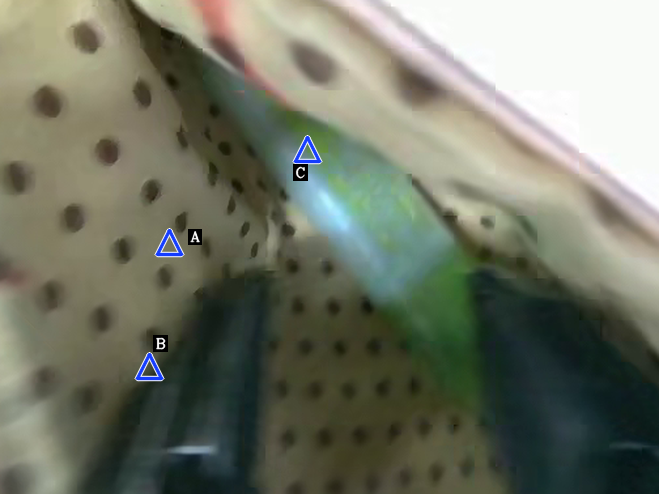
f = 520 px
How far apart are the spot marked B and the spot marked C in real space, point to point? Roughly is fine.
2 inches
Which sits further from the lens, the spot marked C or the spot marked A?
The spot marked C
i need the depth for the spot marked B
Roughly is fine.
3 inches
